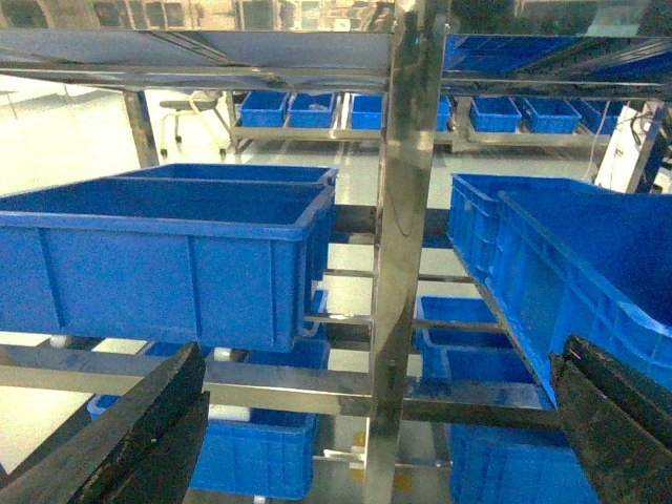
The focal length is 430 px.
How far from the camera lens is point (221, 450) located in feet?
2.552

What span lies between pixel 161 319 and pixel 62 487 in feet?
1.718

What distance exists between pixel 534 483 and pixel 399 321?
0.536 m

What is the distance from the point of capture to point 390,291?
1.358 ft

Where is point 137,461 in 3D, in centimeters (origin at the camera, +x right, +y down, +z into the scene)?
(-3.5, 3.3, 7.1)

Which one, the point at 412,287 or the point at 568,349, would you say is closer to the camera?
the point at 568,349

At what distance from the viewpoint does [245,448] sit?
0.772 metres

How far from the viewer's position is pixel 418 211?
0.372m

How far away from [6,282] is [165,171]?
583 millimetres

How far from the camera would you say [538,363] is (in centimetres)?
51.3

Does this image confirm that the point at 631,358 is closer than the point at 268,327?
Yes

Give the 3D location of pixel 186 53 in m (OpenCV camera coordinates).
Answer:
(-0.175, -0.231, 0.463)

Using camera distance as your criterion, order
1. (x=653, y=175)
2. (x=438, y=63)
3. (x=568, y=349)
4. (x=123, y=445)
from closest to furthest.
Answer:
1. (x=123, y=445)
2. (x=568, y=349)
3. (x=438, y=63)
4. (x=653, y=175)

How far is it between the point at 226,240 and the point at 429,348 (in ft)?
2.249

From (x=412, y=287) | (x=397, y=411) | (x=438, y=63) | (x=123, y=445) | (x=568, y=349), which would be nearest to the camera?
(x=123, y=445)

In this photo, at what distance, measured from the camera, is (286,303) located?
0.523 meters

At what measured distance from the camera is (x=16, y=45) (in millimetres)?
446

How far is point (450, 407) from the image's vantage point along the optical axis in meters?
0.498

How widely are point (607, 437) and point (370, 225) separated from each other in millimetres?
1116

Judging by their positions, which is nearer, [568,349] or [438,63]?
[568,349]

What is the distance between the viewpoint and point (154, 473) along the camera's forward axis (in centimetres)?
7.5

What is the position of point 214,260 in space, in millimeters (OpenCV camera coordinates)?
(-156, -2, 506)

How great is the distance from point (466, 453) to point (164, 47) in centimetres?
74.6
